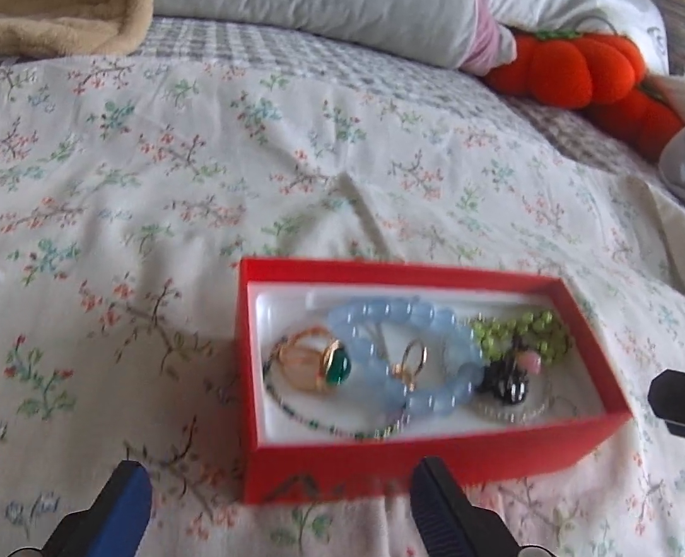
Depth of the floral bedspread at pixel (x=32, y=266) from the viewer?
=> 8.8 in.
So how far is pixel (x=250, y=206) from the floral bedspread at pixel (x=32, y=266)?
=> 6.4 in.
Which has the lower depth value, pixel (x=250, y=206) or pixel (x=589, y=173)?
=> Pixel (x=250, y=206).
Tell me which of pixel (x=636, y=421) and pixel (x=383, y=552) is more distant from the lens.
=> Pixel (x=636, y=421).
